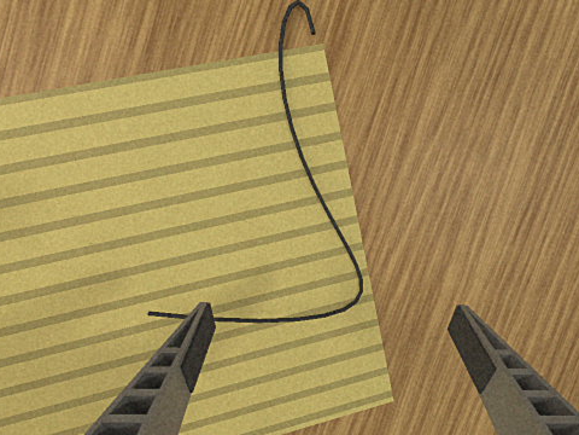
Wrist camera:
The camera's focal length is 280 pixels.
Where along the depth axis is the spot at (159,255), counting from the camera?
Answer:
The distance from the camera to the spot at (159,255) comes out to 21.0 centimeters.
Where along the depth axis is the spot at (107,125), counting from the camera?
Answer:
The distance from the camera to the spot at (107,125) comes out to 20.1 centimeters.
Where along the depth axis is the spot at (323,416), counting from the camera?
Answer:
The distance from the camera to the spot at (323,416) comes out to 22.4 centimeters.
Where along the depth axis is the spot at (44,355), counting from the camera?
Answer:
The distance from the camera to the spot at (44,355) comes out to 21.5 centimeters.
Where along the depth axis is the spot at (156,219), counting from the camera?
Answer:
The distance from the camera to the spot at (156,219) comes out to 20.7 centimeters.
